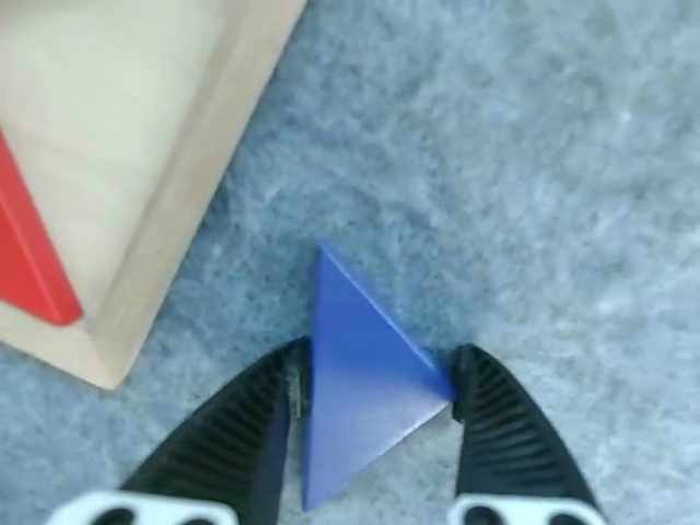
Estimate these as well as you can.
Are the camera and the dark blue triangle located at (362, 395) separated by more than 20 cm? No
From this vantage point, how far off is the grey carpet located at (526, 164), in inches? Close to 4.6 in.
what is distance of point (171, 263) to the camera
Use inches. Estimated at 4.7 in.
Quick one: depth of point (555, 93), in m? The depth is 0.113 m.
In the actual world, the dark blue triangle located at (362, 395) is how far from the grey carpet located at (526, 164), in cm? The distance is about 6.7 cm.
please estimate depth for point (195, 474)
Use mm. Somewhere near 83 mm.
